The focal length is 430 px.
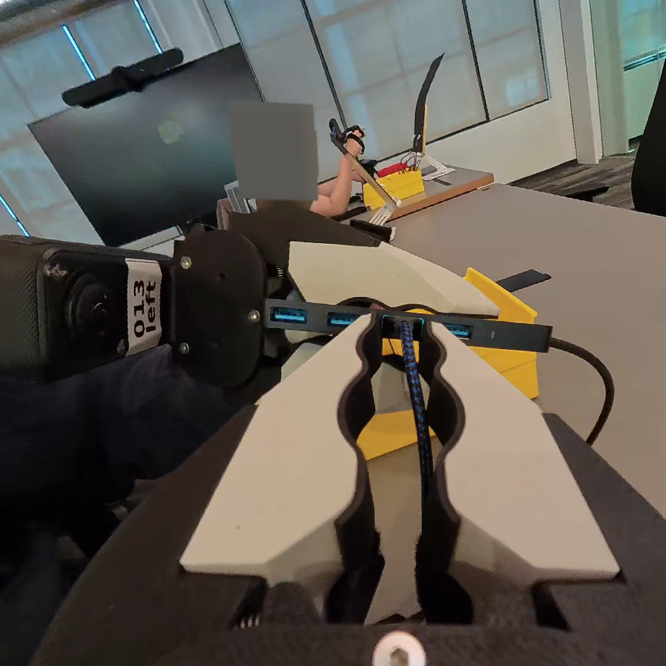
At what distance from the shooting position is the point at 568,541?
0.195 ft

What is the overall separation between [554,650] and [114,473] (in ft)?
1.422

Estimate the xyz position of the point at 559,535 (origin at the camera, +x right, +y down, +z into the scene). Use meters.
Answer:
(0.036, 0.032, 0.061)

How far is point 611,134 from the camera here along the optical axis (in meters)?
4.399

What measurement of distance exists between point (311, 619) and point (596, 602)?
0.128 ft

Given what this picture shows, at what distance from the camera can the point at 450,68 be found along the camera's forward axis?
4585mm

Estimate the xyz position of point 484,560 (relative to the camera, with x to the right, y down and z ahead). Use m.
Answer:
(0.024, 0.036, 0.061)

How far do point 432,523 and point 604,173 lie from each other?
500.0 centimetres

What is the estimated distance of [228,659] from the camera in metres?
0.049

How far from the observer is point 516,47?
176.61 inches

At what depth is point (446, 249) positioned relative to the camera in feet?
3.747

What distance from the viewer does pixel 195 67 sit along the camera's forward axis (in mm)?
3506

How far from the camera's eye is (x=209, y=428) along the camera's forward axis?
13.81 inches

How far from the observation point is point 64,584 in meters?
0.335

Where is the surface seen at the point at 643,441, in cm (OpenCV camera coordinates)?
(27.3, 9.5, 32.8)

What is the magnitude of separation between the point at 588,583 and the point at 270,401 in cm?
7.0
